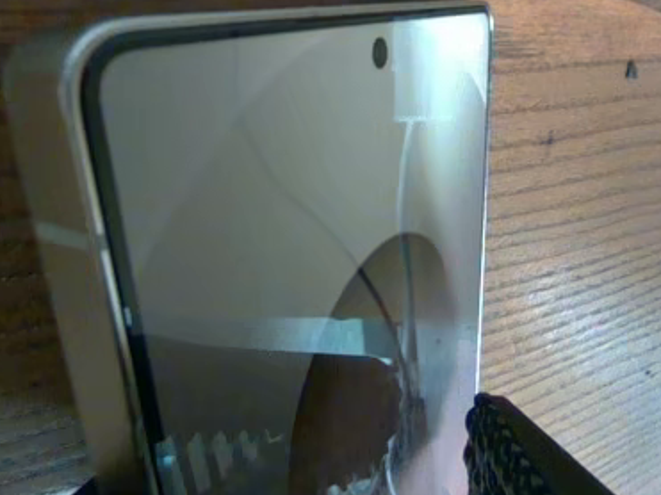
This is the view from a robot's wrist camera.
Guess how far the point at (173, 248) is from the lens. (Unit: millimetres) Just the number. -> 68
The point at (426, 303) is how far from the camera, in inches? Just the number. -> 4.0
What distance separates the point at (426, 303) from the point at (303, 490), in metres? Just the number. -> 0.036
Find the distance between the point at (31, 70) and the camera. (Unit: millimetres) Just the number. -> 63
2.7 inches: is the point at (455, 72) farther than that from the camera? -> yes
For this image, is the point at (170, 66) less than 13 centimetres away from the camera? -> yes
